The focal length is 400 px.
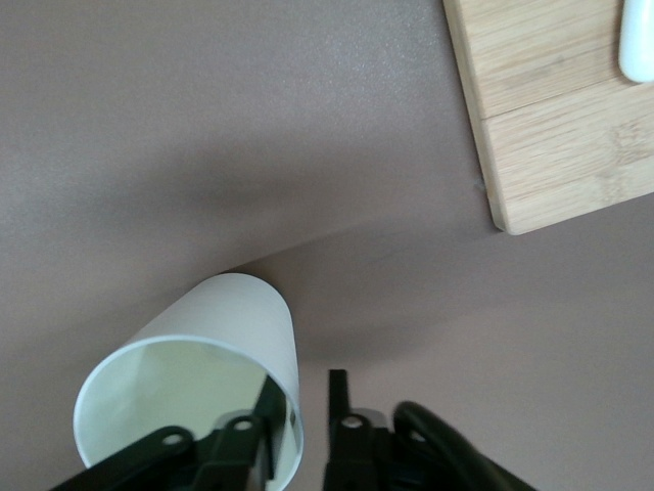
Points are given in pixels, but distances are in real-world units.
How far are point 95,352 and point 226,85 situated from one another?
6.10 inches

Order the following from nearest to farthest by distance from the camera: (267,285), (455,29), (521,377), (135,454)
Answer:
(135,454) < (455,29) < (267,285) < (521,377)

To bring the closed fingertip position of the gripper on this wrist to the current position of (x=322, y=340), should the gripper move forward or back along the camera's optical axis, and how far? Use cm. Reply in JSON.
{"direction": "forward", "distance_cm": 4.8}

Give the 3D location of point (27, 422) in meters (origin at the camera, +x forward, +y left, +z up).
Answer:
(0.222, 0.171, -0.099)

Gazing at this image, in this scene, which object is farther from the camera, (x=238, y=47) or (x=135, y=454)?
(x=238, y=47)

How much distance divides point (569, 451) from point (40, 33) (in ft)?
1.15

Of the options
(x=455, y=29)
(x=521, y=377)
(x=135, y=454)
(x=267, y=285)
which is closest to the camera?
(x=135, y=454)

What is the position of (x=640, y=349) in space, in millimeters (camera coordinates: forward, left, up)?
(218, -173, -57)

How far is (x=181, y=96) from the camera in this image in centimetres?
17.4

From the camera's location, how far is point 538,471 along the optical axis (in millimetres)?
242

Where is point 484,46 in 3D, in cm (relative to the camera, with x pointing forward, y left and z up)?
(15.8, -6.3, 8.1)

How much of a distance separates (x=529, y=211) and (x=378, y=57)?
0.10 m

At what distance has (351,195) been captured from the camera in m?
0.19

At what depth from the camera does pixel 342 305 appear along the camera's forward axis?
206mm

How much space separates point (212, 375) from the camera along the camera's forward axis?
196 millimetres

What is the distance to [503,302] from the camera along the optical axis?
0.681 feet

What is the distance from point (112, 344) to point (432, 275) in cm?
17.2

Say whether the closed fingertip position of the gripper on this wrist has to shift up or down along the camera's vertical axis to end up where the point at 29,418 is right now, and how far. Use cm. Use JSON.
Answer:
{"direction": "down", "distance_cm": 3.7}

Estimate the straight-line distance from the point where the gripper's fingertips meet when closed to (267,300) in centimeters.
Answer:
4.2

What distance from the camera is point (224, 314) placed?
141 millimetres

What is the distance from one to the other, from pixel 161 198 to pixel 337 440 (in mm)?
136

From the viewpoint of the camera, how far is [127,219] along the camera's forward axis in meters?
0.19

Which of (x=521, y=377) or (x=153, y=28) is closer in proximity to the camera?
(x=153, y=28)

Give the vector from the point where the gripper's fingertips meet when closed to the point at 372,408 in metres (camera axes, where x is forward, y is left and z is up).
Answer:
(0.061, -0.035, -0.032)

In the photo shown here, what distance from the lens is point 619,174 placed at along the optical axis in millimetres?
174

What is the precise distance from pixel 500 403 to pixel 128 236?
0.22 m

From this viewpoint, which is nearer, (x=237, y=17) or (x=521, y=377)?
(x=237, y=17)
